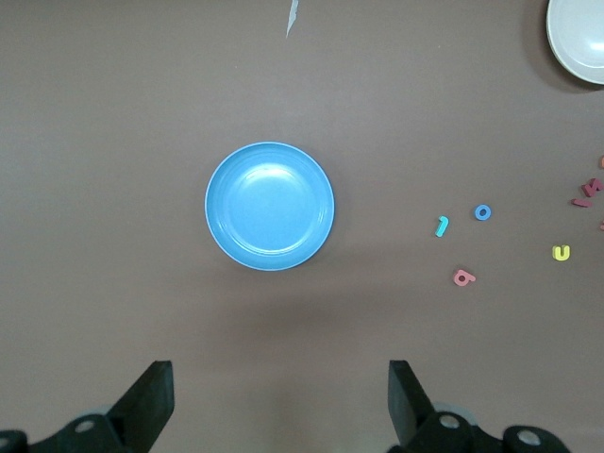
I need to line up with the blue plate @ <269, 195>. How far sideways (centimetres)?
left 4.6 cm
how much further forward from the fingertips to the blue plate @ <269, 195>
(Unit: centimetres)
42.1 cm
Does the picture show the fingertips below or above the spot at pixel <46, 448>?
above
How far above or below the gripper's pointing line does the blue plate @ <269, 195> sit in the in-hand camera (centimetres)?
up 8.0 cm
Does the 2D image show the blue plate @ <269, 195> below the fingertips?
no
